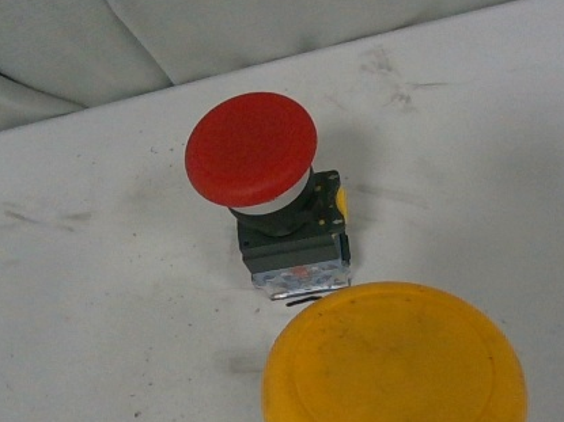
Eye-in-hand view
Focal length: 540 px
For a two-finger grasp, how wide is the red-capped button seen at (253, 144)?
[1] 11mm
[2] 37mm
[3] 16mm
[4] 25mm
2
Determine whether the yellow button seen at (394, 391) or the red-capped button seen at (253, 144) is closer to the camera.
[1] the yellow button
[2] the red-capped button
1
